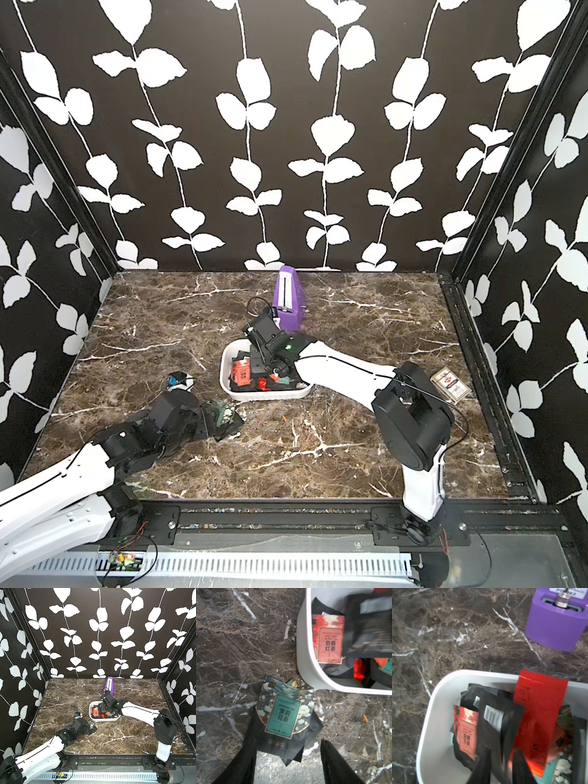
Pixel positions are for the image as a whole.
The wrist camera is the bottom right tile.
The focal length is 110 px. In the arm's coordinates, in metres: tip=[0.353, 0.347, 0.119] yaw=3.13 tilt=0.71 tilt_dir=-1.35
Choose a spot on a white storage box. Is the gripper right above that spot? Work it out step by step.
White storage box: pixel (440, 696)
Where the gripper would land: (504, 744)
Offset right in the picture ≈ -0.101 m
Offset up in the picture ≈ 0.053 m
Picture right, in the arm's axes = (cos(yaw), sin(yaw)) = (cos(3.13), sin(3.13)) = (-1.000, 0.012)
Picture up, in the arm's axes = (-sin(yaw), cos(yaw)) = (-0.012, -1.000)
Move = offset right × picture right + offset up × picture up = -0.101 × (-1.000, 0.012) + 0.053 × (-0.012, -1.000) = (0.100, -0.054) m
Target = tip + move = (0.353, 0.347) + (0.100, -0.054) = (0.453, 0.293) m
Distance to move = √(0.100² + (-0.054)²) = 0.114 m
Lined up (within 0.02 m)? 0.114 ≥ 0.02, so no
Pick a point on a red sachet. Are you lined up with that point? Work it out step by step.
Red sachet: pixel (540, 706)
Where the gripper would land: (504, 744)
Offset right in the picture ≈ 0.040 m
Offset up in the picture ≈ 0.037 m
Picture right, in the arm's axes = (cos(yaw), sin(yaw)) = (cos(3.13), sin(3.13)) = (-1.000, 0.012)
Picture up, in the arm's axes = (-sin(yaw), cos(yaw)) = (-0.012, -1.000)
Move = offset right × picture right + offset up × picture up = 0.040 × (-1.000, 0.012) + 0.037 × (-0.012, -1.000) = (-0.040, -0.037) m
Target = tip + move = (0.353, 0.347) + (-0.040, -0.037) = (0.313, 0.310) m
Distance to move = √((-0.040)² + (-0.037)²) = 0.054 m
Lined up (within 0.02 m)? 0.054 ≥ 0.02, so no
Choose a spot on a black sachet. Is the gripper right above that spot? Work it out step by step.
Black sachet: pixel (497, 724)
Where the gripper would land: (504, 744)
Offset right in the picture ≈ -0.008 m
Offset up in the picture ≈ 0.019 m
Picture right, in the arm's axes = (cos(yaw), sin(yaw)) = (cos(3.13), sin(3.13)) = (-1.000, 0.012)
Picture up, in the arm's axes = (-sin(yaw), cos(yaw)) = (-0.012, -1.000)
Move = offset right × picture right + offset up × picture up = -0.008 × (-1.000, 0.012) + 0.019 × (-0.012, -1.000) = (0.008, -0.019) m
Target = tip + move = (0.353, 0.347) + (0.008, -0.019) = (0.361, 0.328) m
Distance to move = √(0.008² + (-0.019)²) = 0.021 m
Lined up (within 0.02 m)? 0.021 ≥ 0.02, so no
